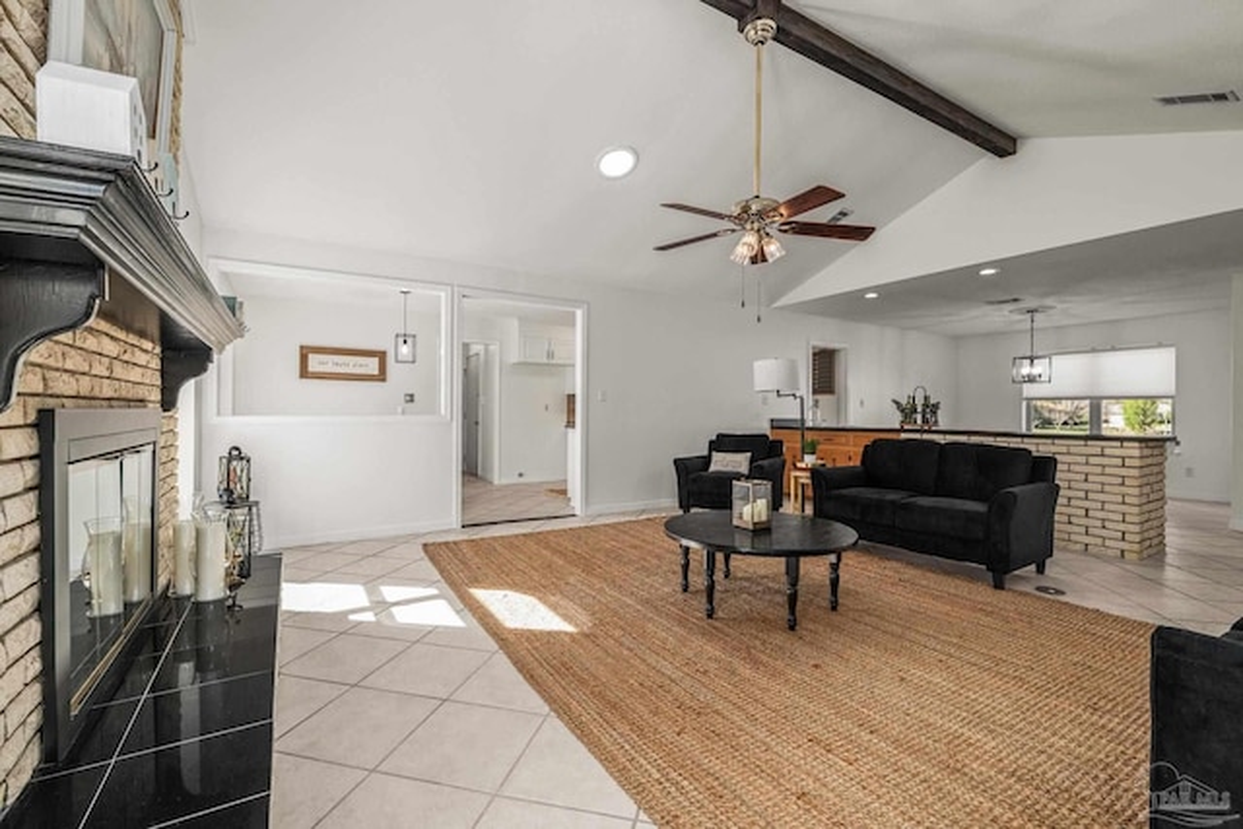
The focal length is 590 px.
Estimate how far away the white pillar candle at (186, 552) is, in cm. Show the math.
Edges: (185, 518), (184, 596)
Real size ≈ 30.3 cm
Size in pixels = √((185 − 184)² + (596 − 518)²) = 78 px
Depth = focal length × real size ÷ size in pixels = 590 × 30.3 ÷ 78 = 229.2 cm
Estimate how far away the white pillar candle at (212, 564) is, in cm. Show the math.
Edges: (211, 517), (209, 601)
Real size ≈ 31.9 cm
Size in pixels = √((211 − 209)² + (601 − 517)²) = 84 px
Depth = focal length × real size ÷ size in pixels = 590 × 31.9 ÷ 84 = 224.1 cm
